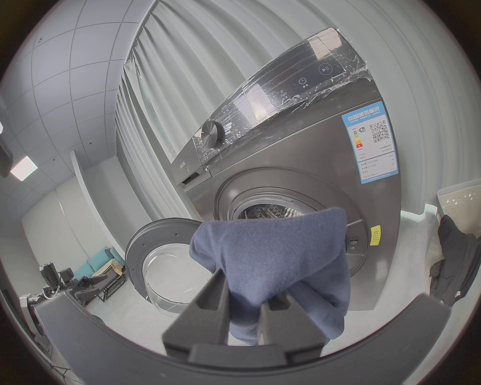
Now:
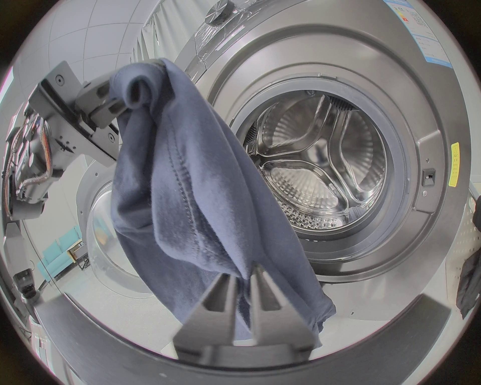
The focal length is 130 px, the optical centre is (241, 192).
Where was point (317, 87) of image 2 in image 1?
[282, 203]
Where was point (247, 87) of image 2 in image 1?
[242, 192]
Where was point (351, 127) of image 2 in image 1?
hidden
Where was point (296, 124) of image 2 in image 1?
hidden
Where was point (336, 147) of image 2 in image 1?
hidden
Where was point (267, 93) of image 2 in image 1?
[254, 201]
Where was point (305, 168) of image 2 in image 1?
hidden
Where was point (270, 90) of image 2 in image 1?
[256, 200]
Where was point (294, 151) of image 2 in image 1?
hidden
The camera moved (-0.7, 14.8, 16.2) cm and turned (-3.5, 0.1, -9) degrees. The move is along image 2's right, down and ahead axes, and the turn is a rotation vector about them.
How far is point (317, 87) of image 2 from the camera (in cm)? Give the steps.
Same point in image 1: (282, 203)
Lens distortion: too large to triangulate
Depth by eye ≈ 11.5 cm
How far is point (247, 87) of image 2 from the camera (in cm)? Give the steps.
Same point in image 1: (242, 192)
Lens distortion: too large to triangulate
Depth by eye ≈ 17.3 cm
